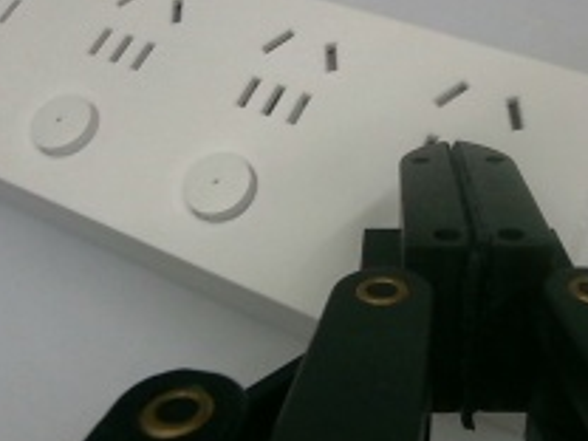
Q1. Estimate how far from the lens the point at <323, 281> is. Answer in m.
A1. Estimated at 0.117 metres.

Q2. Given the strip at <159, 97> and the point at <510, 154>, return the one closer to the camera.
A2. It looks like the point at <510, 154> is nearer.

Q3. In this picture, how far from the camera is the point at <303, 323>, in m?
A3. I'd estimate 0.125 metres.

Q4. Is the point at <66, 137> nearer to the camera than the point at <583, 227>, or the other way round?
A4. The point at <583, 227> is closer to the camera.

